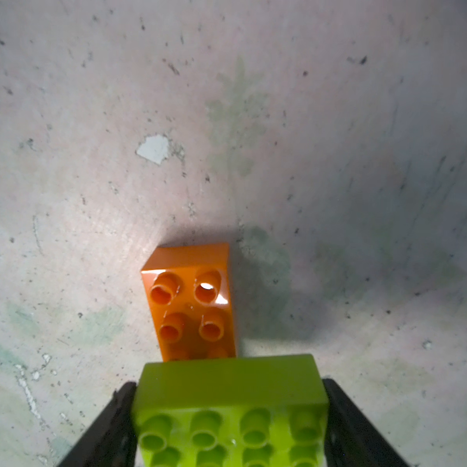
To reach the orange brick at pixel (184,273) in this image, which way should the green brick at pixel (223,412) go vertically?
up

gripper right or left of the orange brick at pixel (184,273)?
right

